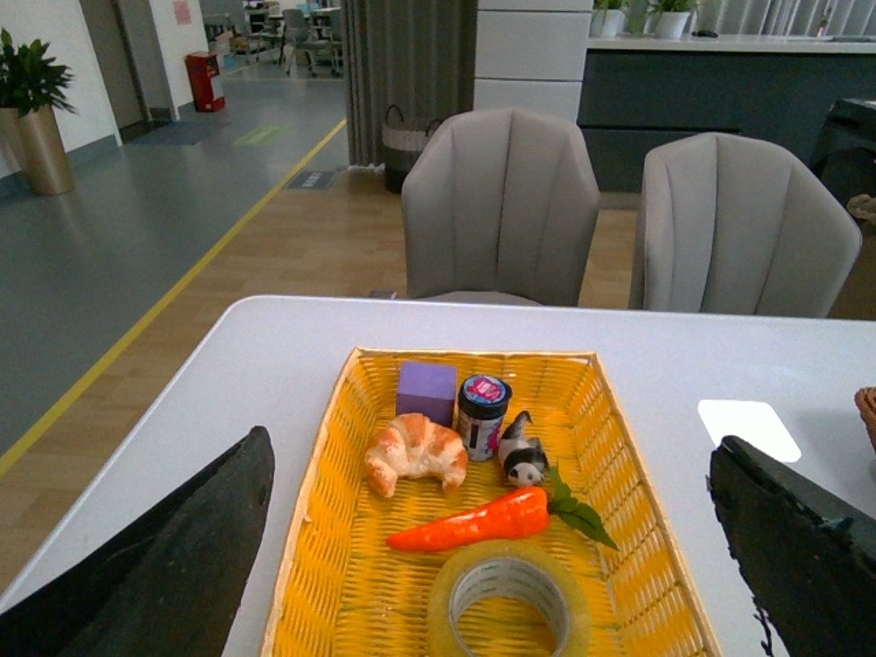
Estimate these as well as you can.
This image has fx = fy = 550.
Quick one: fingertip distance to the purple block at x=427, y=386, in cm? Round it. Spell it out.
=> Forty-five centimetres.
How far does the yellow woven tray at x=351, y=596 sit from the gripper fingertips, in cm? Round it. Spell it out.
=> Thirty-seven centimetres.
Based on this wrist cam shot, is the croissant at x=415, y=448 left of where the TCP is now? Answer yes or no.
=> Yes.
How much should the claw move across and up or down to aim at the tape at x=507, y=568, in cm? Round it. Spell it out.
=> Right four centimetres, down twenty-eight centimetres.
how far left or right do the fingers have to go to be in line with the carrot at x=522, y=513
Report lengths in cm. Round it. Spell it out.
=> Right six centimetres.
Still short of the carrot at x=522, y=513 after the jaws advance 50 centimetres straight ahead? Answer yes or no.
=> No.
